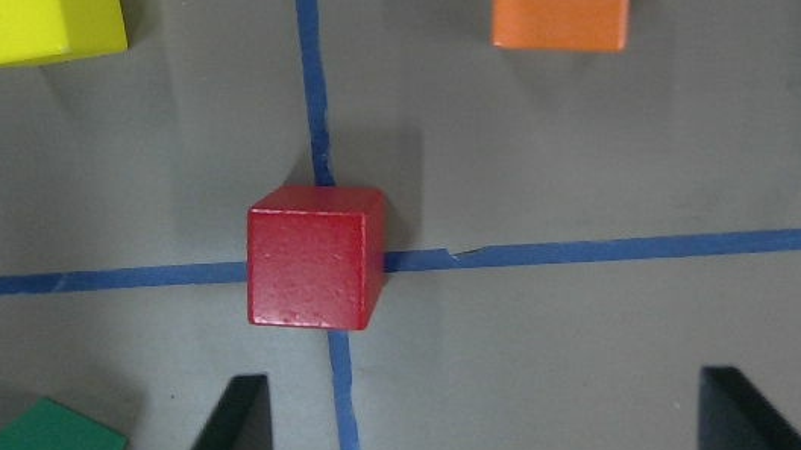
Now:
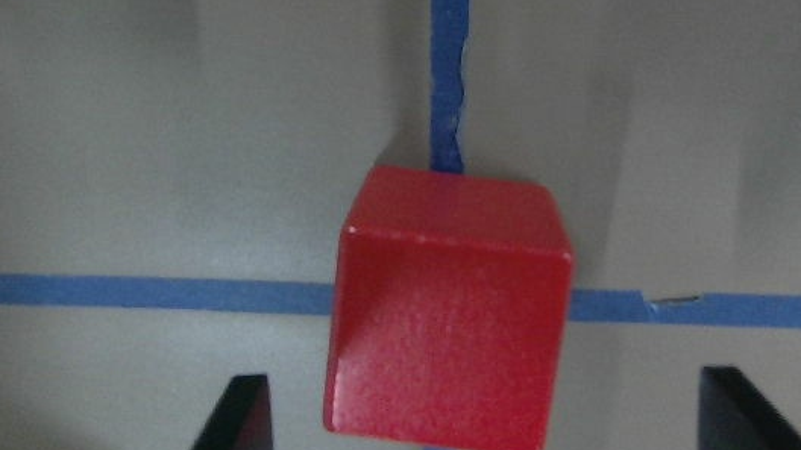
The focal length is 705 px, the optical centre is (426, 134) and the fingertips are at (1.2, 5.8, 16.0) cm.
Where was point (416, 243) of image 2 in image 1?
[285, 214]
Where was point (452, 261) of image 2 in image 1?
[305, 222]
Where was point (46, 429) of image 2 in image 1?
[100, 371]
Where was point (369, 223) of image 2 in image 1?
[263, 206]
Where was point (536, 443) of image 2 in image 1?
[366, 321]
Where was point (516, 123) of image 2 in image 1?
[360, 155]
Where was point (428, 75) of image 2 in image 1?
[307, 130]
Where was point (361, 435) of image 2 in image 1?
[270, 323]
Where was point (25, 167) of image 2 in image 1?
[83, 205]
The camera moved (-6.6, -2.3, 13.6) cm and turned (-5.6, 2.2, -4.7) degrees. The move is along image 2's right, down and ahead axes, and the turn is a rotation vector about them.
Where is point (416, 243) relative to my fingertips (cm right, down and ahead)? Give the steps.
Same point in image 1: (285, 214)
Lens distortion: small
With the camera's turn undone = (285, 214) rotated by (5.6, -2.2, 4.7) degrees = (254, 132)
Shift in x = 254 - 416 = -162 px
Pixels from centre = 254 - 426 = -172 px
Depth = (focal length * move right - pixels from centre * move ahead) / shift = (705 * (-6.6) - (-172) * 13.6) / (-162) = (-4653 - (-2339.2)) / (-162) = -2313.8 / (-162) = 14.3 cm
Right of the camera = (x - centre x) * depth / focal length = (416 - 426) * 14.3 / 705 = -0.2 cm
Down from the camera = (y - centre y) * depth / focal length = (243 - 134) * 14.3 / 705 = 2.2 cm
Offset = (right, down, depth) - fingertips = (-0.2, 2.2, 14.3) - (1.2, 5.8, 16.0) = (-1.4, -3.6, -1.7) cm
Between the fingers? no
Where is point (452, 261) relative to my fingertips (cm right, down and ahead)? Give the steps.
Same point in image 1: (305, 222)
Lens distortion: small
With the camera's turn undone = (305, 222) rotated by (5.6, -2.2, 4.7) degrees = (274, 142)
Shift in x = 274 - 452 = -178 px
Pixels from centre = 274 - 426 = -152 px
Depth = (focal length * move right - pixels from centre * move ahead) / shift = (705 * (-6.6) - (-152) * 13.6) / (-178) = (-4653 - (-2067.2)) / (-178) = -2585.8 / (-178) = 14.5 cm
Right of the camera = (x - centre x) * depth / focal length = (452 - 426) * 14.5 / 705 = 0.5 cm
Down from the camera = (y - centre y) * depth / focal length = (261 - 134) * 14.5 / 705 = 2.6 cm
Offset = (right, down, depth) - fingertips = (0.5, 2.6, 14.5) - (1.2, 5.8, 16.0) = (-0.7, -3.2, -1.5) cm
Between the fingers? no
